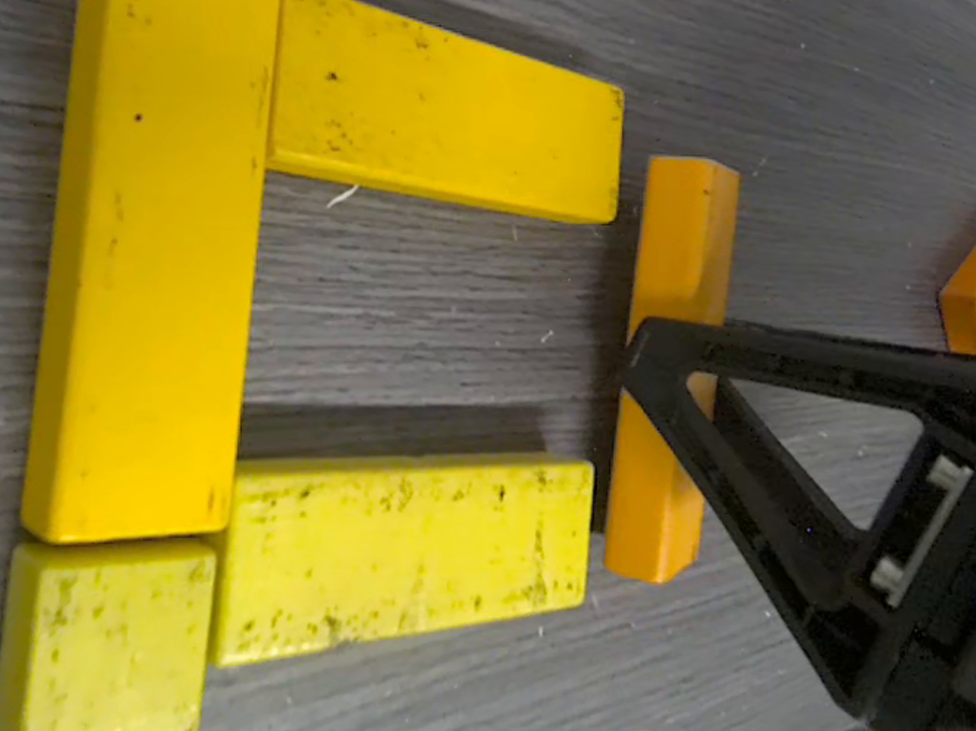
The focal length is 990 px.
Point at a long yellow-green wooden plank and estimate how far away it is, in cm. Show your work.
Location: (369, 550)
Opposite edges: (399, 458), (403, 634)
Apparent size = √((403 − 399)² + (634 − 458)²) = 176 px
Actual size ≈ 3.1 cm
Distance = focal length × actual size / apparent size = 990 × 3.1 / 176 = 17.4 cm
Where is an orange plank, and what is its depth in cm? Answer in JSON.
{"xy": [693, 187], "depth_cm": 22.5}
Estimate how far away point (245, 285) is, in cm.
16.3
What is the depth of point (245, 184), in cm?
16.2
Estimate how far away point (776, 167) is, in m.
0.29
